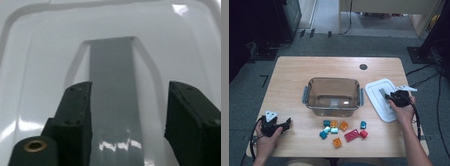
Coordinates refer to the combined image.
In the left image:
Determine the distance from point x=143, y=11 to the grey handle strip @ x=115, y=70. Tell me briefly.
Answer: Estimated: 5.6 centimetres.
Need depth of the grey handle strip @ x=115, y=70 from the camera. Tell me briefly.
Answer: It's 14.0 centimetres away.
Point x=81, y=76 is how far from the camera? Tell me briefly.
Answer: Looks like 14.4 centimetres.
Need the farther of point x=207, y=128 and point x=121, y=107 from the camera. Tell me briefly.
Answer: The farther one is point x=121, y=107.
